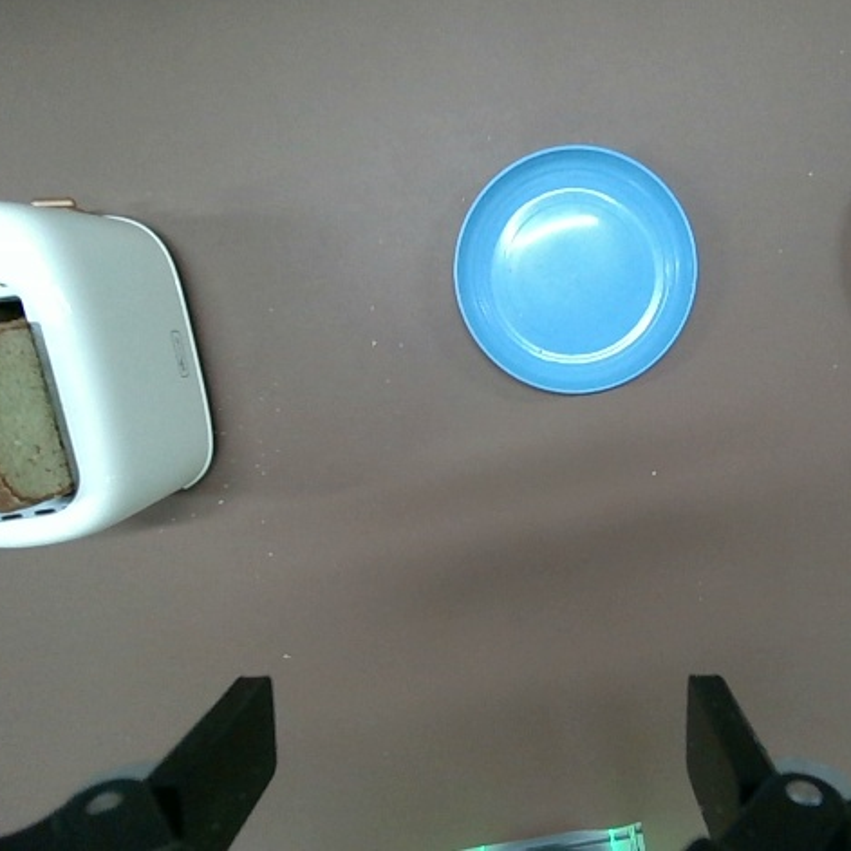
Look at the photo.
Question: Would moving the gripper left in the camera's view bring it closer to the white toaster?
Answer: yes

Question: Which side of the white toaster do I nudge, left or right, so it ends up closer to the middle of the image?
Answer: left

